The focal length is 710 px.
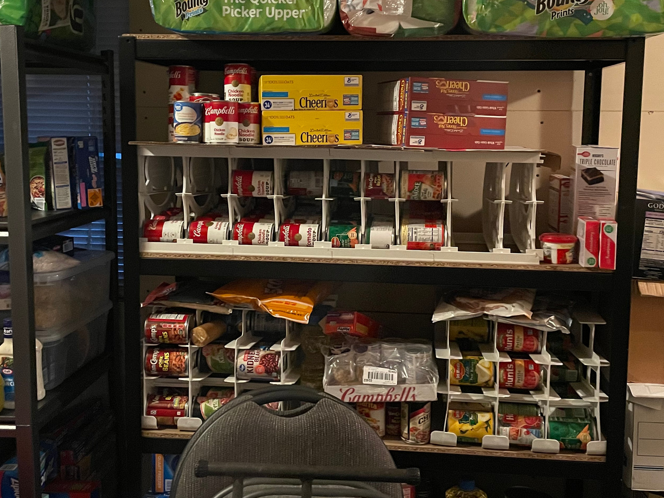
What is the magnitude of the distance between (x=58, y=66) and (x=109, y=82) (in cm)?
31

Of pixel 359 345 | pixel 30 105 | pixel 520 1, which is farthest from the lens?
pixel 30 105

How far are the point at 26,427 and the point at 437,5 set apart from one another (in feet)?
5.60

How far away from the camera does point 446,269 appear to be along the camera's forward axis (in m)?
2.20

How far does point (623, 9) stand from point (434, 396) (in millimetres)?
1254

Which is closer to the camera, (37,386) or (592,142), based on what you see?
(37,386)

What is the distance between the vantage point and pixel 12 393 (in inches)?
86.0

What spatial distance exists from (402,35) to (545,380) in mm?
1151

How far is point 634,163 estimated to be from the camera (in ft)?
6.84

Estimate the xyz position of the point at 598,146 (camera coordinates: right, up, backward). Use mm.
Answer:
(872, 337, -2318)

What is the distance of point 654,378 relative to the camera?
91.7 inches

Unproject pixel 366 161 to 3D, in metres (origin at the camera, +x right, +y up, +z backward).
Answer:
(0.11, 0.28, -2.27)

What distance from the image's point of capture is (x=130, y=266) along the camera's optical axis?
7.49ft

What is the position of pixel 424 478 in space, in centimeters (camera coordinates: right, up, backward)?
(34, -84, -265)

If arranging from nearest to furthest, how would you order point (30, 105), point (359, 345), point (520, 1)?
point (520, 1) → point (359, 345) → point (30, 105)

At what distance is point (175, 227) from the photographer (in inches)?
90.9

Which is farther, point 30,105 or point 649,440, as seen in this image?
point 30,105

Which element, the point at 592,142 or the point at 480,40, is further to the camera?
the point at 592,142

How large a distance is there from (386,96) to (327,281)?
67cm

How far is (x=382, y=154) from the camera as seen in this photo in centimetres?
217

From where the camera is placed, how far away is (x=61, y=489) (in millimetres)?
2524

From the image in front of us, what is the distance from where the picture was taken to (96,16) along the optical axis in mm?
2812

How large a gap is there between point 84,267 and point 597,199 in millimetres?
1680
